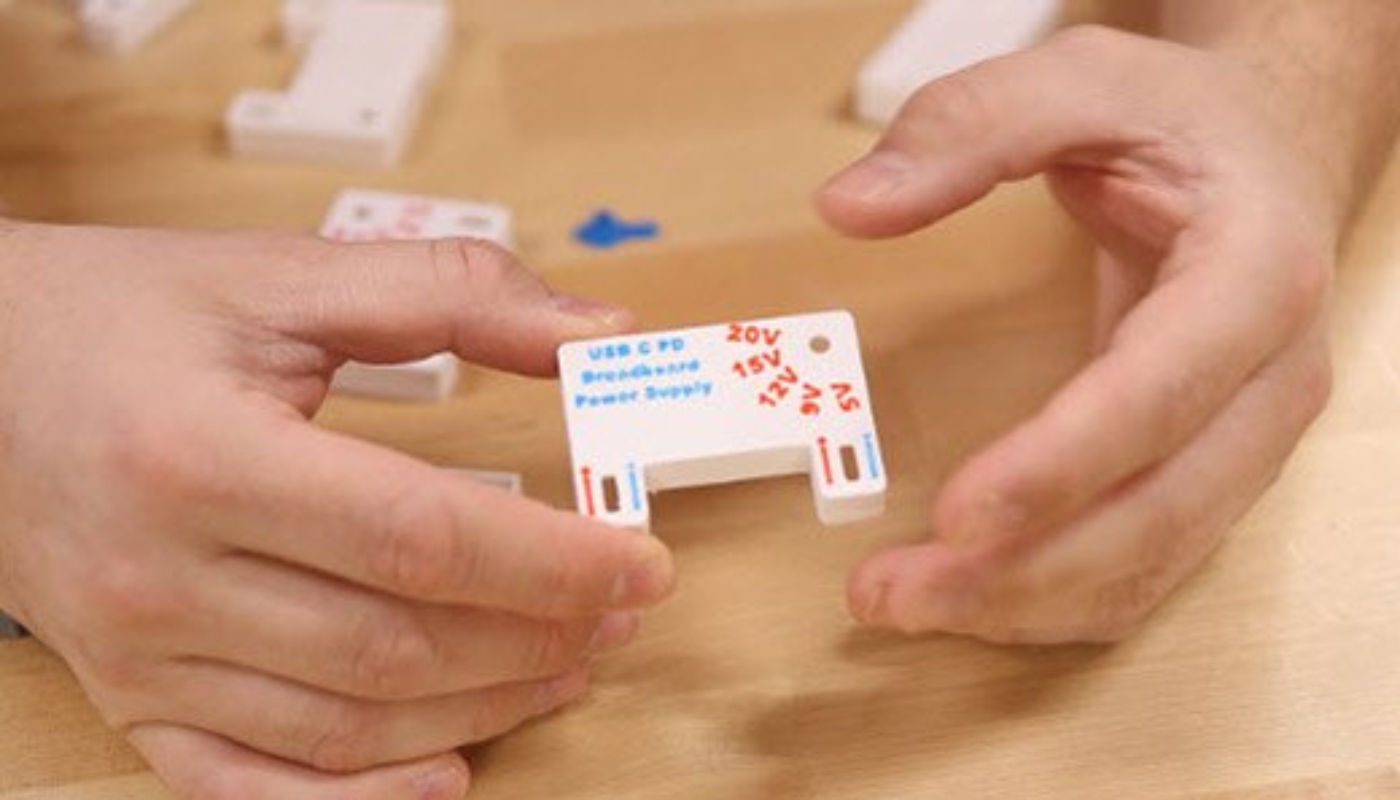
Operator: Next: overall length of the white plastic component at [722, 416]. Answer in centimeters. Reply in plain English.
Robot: Estimated 5.5 centimeters.
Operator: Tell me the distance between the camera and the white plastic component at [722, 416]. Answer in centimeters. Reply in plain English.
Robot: Somewhere near 46.5 centimeters.
